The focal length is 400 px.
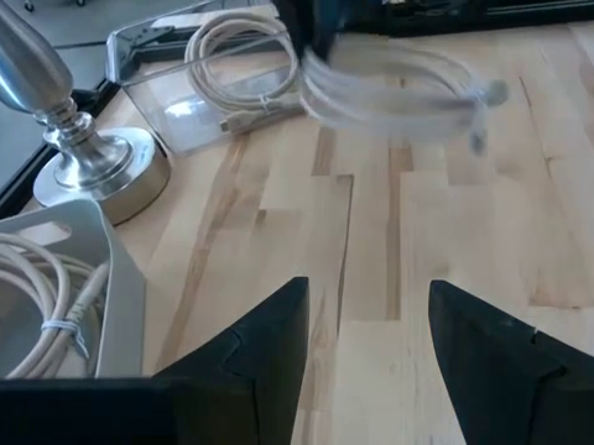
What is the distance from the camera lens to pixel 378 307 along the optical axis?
294 mm

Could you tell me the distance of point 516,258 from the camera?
11.67 inches

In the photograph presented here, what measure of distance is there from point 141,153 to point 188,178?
5.1 centimetres

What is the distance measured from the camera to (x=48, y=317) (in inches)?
10.48

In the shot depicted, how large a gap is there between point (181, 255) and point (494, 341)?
331 mm

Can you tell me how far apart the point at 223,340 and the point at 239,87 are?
17.50 inches

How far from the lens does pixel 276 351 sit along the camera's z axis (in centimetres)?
7.2

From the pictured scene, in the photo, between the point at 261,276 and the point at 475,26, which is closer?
the point at 261,276

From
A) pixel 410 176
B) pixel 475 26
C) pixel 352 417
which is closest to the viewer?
pixel 352 417

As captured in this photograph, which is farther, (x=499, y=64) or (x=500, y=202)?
(x=499, y=64)

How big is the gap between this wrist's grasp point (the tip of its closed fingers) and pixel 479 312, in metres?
0.033

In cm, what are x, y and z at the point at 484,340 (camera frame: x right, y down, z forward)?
(3.4, 2.2, 7.0)

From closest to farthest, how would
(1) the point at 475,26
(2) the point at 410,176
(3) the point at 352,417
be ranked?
(3) the point at 352,417 → (2) the point at 410,176 → (1) the point at 475,26

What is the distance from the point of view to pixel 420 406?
0.243 metres

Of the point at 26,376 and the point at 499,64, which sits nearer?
the point at 26,376

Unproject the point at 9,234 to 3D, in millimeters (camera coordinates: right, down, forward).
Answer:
(-206, 9, 305)

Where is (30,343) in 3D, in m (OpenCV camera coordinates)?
(-0.207, 0.094, 0.328)

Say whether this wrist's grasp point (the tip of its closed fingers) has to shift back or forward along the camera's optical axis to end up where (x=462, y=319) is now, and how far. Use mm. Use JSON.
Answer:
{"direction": "back", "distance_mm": 28}

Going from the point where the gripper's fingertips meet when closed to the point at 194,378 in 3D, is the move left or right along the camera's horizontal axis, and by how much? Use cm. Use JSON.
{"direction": "left", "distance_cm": 3.5}

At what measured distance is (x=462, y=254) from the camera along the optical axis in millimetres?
309

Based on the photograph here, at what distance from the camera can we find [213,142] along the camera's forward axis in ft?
1.551

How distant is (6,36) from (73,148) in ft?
0.330

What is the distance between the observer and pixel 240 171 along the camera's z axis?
432 millimetres

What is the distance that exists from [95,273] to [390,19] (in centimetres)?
50.7

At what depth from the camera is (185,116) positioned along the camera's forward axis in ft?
1.524

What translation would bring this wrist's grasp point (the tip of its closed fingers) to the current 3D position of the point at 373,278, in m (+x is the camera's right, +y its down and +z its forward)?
(0.040, 0.024, 0.203)

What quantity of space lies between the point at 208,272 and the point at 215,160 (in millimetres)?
154
